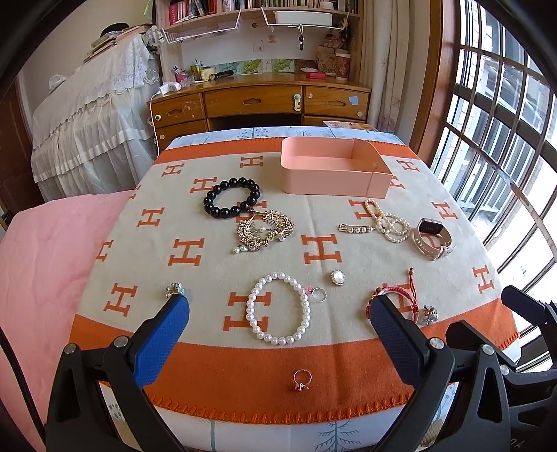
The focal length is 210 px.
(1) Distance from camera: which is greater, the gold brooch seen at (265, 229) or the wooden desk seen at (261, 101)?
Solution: wooden desk
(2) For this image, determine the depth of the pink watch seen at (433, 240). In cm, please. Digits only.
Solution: 26.1
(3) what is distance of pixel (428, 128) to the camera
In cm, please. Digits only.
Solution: 66.0
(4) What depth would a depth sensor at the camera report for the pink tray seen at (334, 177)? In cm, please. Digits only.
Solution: 30.5
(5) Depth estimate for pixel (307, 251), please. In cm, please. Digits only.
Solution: 26.1
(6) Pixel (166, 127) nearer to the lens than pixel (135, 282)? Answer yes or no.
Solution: No
